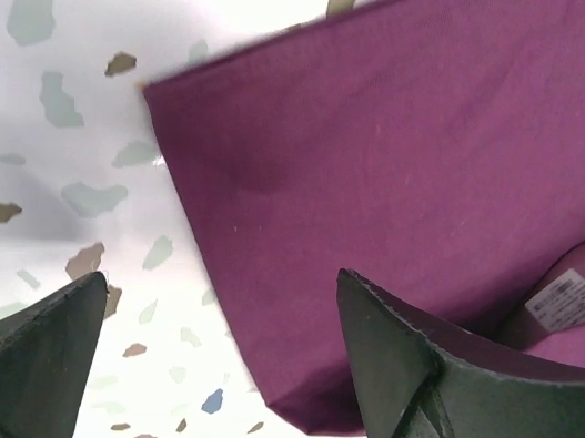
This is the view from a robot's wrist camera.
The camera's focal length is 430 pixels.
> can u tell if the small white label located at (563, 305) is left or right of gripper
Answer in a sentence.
Relative to the end effector, the small white label located at (563, 305) falls on the right.
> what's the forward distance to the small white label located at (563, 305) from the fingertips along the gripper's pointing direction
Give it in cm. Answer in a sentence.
The approach-axis offset between the TCP and the small white label located at (563, 305) is 5.4 centimeters.
